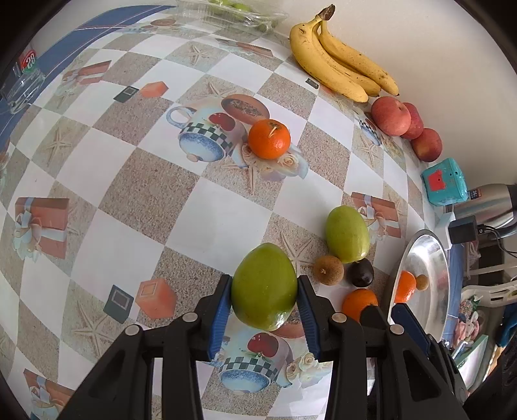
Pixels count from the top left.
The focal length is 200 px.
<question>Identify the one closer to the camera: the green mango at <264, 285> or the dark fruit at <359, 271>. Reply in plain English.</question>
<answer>The closer one is the green mango.</answer>
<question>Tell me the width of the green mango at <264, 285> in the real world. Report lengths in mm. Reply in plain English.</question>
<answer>Close to 38 millimetres.</answer>
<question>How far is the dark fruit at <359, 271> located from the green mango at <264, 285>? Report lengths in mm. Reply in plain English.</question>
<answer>That's roughly 110 millimetres.</answer>
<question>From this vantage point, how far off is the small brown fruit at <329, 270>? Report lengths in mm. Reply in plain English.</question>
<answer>150 millimetres or so.</answer>
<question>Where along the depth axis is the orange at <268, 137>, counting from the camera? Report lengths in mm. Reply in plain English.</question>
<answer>Its depth is about 147 millimetres.</answer>
